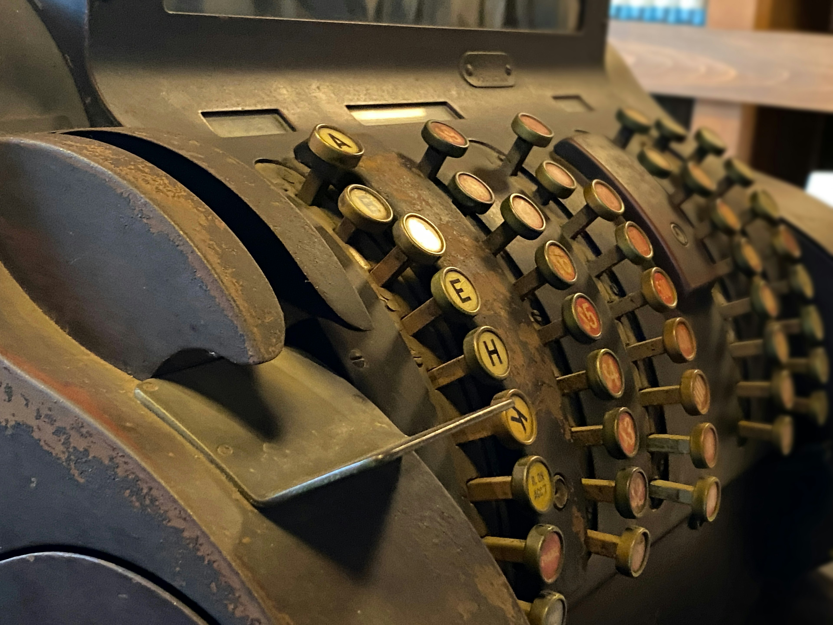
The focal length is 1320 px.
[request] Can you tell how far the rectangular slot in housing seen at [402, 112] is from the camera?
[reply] 0.647 metres.
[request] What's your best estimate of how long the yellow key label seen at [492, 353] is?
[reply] Estimated 0.019 metres.
